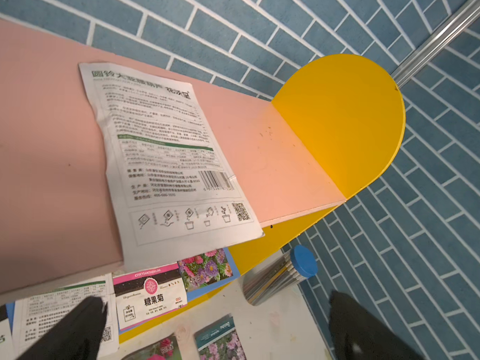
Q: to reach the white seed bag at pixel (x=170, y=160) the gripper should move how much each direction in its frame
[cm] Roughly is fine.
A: left by 4, up by 1, forward by 11
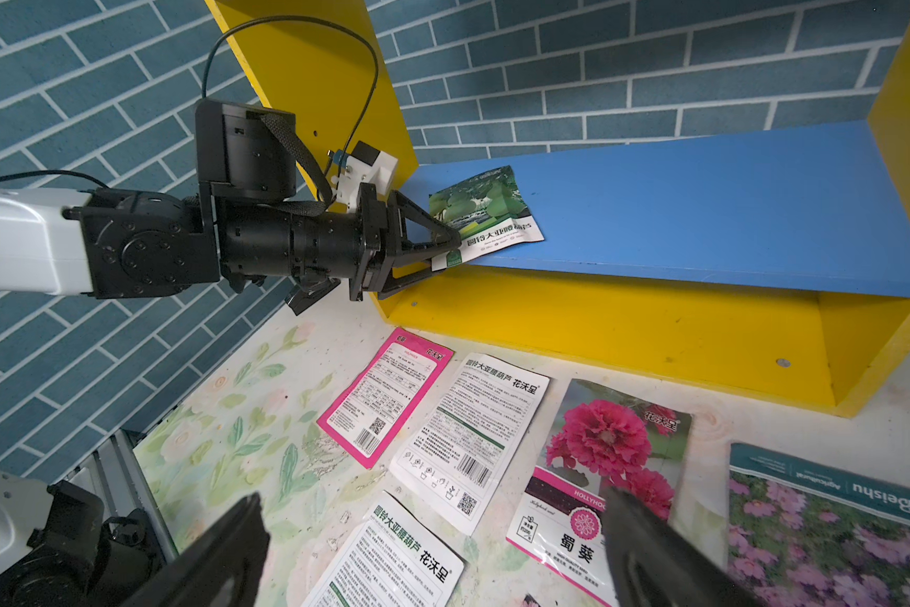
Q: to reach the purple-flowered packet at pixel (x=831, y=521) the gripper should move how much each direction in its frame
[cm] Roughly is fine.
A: right by 30, down by 16, forward by 11
